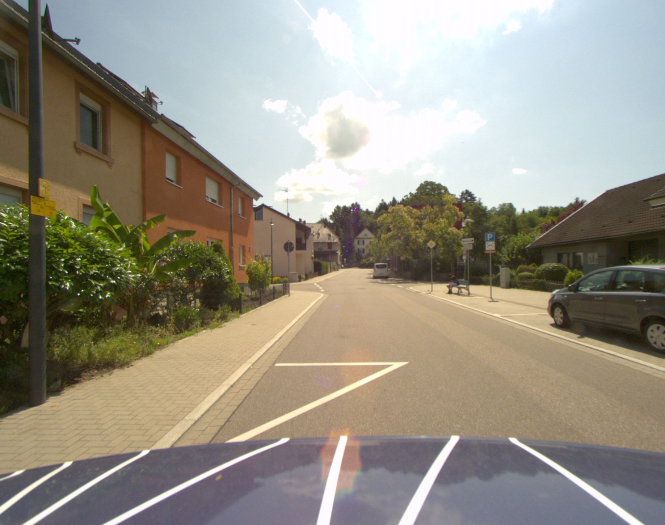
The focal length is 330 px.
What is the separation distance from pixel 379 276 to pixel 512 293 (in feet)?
82.2

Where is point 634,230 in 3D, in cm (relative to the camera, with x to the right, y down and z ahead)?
(1584, -169, 1673)

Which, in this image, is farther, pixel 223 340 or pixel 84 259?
pixel 223 340

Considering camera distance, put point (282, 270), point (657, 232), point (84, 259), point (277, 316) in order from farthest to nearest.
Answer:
point (282, 270), point (657, 232), point (277, 316), point (84, 259)

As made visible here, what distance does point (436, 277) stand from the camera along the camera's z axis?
126 feet

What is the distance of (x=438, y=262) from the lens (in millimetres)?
40736

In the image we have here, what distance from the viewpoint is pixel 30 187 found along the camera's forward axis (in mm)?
7489

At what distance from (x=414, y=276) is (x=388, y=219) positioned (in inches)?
298

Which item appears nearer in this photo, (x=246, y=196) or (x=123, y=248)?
(x=123, y=248)

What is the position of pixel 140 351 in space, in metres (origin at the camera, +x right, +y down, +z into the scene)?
(-3.62, 1.69, 6.33)

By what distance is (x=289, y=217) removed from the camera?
40.3 m

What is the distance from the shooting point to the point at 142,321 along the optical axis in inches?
303

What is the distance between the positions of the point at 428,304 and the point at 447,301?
186cm

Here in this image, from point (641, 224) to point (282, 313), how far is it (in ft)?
63.1

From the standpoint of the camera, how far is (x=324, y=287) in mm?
28947

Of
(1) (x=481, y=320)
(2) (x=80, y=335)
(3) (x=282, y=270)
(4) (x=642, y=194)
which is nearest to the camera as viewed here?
(2) (x=80, y=335)

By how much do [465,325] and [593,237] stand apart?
1565 cm

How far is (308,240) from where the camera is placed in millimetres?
50450

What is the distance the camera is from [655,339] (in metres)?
5.44

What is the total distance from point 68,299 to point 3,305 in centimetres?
63

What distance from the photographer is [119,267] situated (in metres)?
5.30

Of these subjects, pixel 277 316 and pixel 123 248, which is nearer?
pixel 123 248

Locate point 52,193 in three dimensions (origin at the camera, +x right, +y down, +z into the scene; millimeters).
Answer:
(-6532, -1594, 8014)
